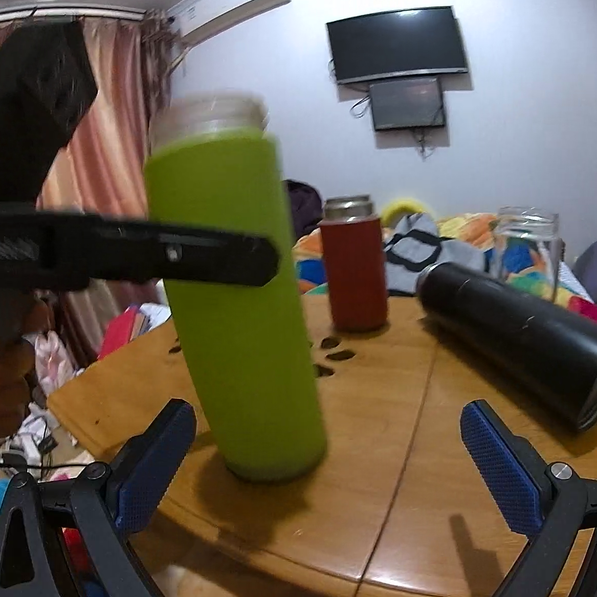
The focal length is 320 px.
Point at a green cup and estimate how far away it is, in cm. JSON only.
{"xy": [241, 313], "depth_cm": 11.3}
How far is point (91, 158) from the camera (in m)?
1.356
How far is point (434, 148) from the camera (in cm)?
148.8
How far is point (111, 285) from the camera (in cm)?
155.5
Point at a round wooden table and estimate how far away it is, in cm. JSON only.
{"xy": [415, 436], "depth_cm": 17.4}
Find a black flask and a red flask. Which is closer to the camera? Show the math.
Black flask: pixel (522, 344), depth: about 17.3 cm
Red flask: pixel (356, 267), depth: about 28.3 cm
Compare the depths: 17.3 < 28.3
Closer: black flask
